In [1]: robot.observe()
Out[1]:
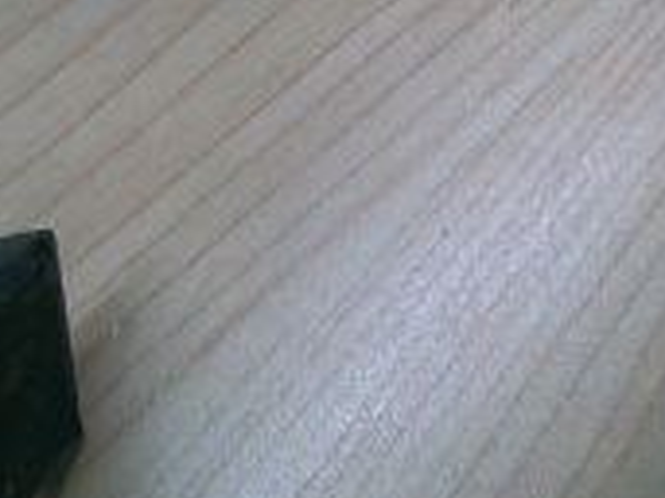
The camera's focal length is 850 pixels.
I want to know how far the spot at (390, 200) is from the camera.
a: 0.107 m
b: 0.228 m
a: 0.107 m
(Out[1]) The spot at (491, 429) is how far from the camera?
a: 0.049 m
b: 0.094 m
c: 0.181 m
b: 0.094 m
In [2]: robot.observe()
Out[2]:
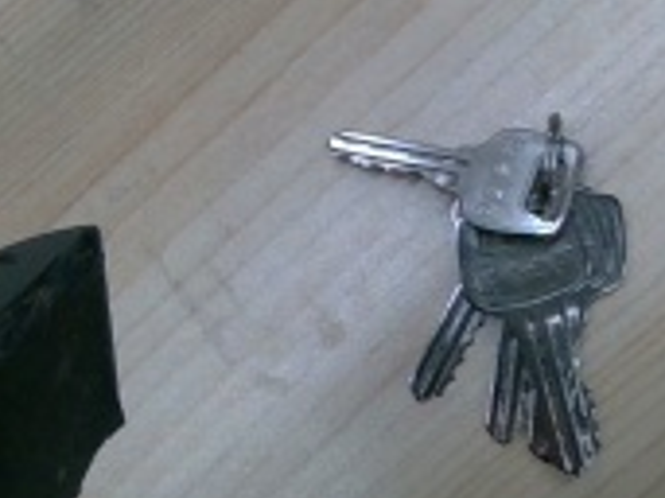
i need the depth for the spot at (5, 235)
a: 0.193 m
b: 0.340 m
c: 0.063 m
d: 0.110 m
a: 0.193 m
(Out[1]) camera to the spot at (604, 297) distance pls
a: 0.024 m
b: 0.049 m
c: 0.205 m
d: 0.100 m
d: 0.100 m
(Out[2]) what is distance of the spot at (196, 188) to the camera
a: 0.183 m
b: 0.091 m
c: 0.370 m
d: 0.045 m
a: 0.183 m
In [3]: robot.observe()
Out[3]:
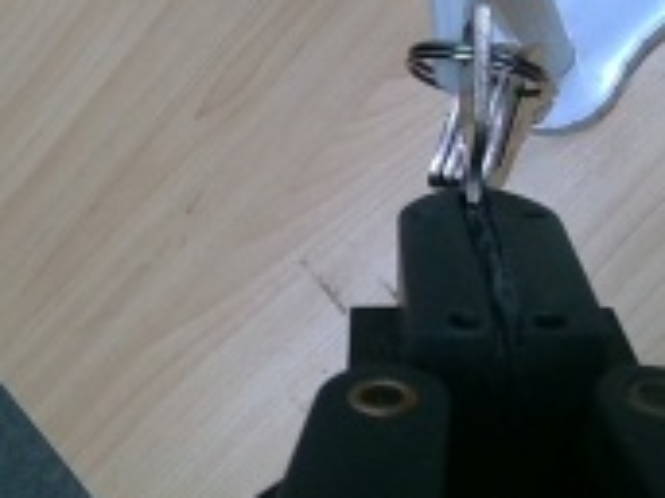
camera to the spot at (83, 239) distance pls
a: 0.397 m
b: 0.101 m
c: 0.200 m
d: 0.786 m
a: 0.397 m
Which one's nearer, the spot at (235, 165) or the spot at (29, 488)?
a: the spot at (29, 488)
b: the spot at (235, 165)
b: the spot at (235, 165)
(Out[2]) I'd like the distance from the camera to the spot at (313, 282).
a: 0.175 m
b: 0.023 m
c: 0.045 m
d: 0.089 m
a: 0.175 m
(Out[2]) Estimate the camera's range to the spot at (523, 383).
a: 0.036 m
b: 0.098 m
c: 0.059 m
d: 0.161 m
d: 0.161 m
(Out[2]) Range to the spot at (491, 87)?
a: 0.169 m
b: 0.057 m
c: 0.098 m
a: 0.169 m
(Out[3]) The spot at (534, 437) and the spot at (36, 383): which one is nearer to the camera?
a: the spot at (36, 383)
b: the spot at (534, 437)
b: the spot at (534, 437)
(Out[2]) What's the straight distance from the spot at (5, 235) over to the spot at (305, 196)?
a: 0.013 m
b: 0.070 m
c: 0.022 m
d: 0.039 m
b: 0.070 m
